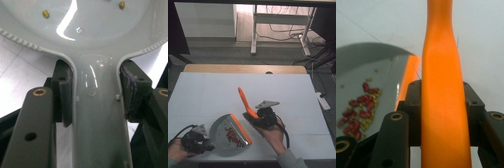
The range from the camera to the orange shaft at <444, 105> is 7.6 centimeters.
The image puts the surface at <364, 25> at a depth of 28.6 centimeters.
Of the two, the surface at <344, 7> and the surface at <375, 49>, the one nearest the camera is the surface at <375, 49>.
The surface at <348, 84> has a depth from the camera of 22.2 centimeters.
Relative to the camera, the surface at <398, 49> sits at a depth of 24.1 centimeters.
